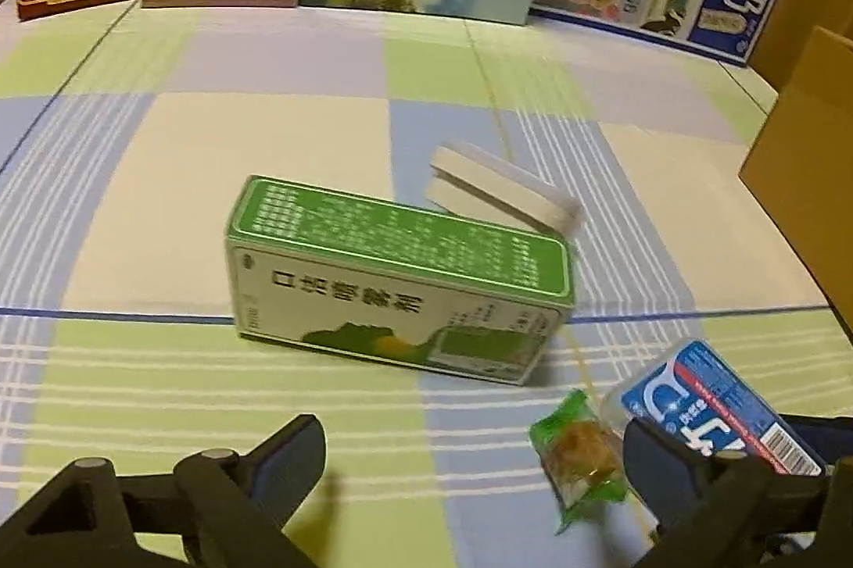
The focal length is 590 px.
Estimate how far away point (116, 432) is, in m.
0.167
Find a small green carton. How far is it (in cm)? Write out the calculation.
Location: (327, 269)
Edges: (227, 251), (568, 315)
Apparent size = sqrt((568 - 227)**2 + (315 - 251)**2) = 347 px
True size ~ 11.2 cm
Distance = focal length * true size / apparent size = 590 * 11.2 / 347 = 19.0 cm
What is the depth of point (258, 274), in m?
0.181
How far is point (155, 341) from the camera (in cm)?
19.6
